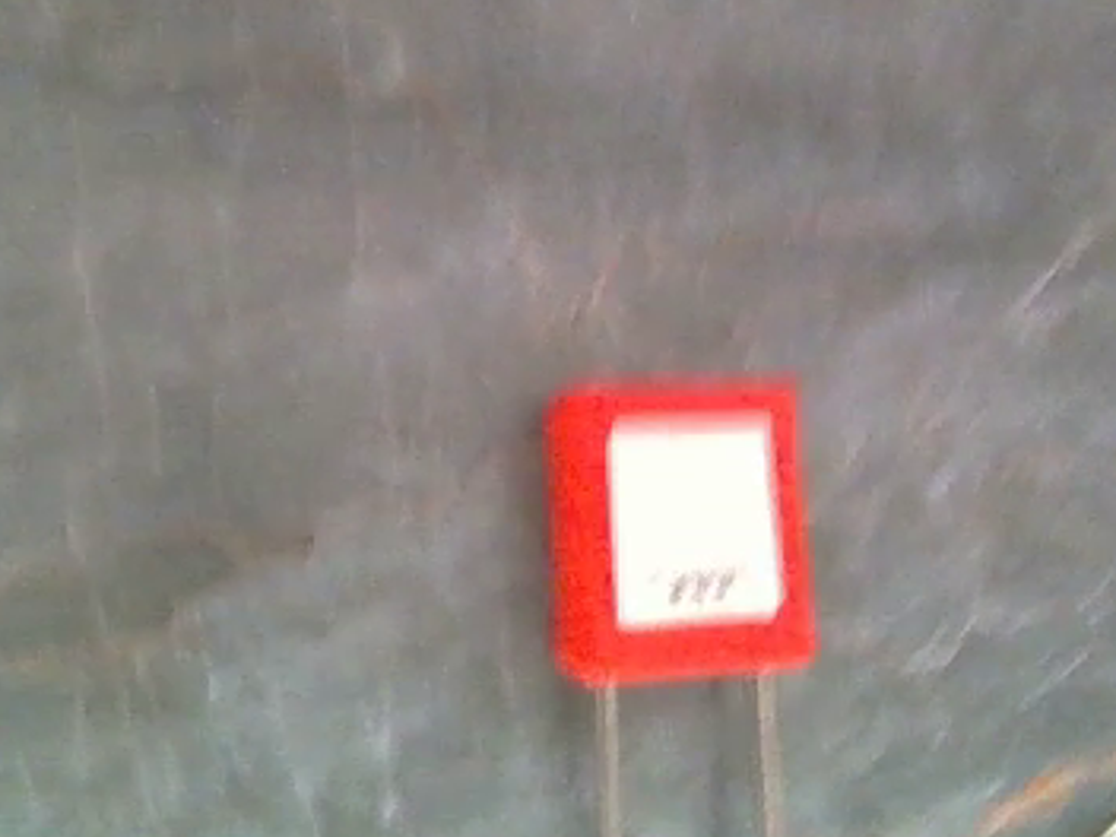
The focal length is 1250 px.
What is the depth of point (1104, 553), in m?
0.237
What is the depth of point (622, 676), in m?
0.191
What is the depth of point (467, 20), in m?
0.228
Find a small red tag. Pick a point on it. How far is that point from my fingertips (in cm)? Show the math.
Where the fingertips would meet: pixel (568, 708), depth ≈ 9.4 cm
Small red tag: pixel (676, 480), depth ≈ 19.9 cm
Forward = object depth - fingertip depth = 19.9 - 9.4 = 10.5 cm
Right of the fingertips ≈ 1.9 cm
Down from the fingertips ≈ 0.3 cm
Distance = √(forward² + right² + down²) = √(10.5² + 1.9² + 0.3²) = 10.7 cm
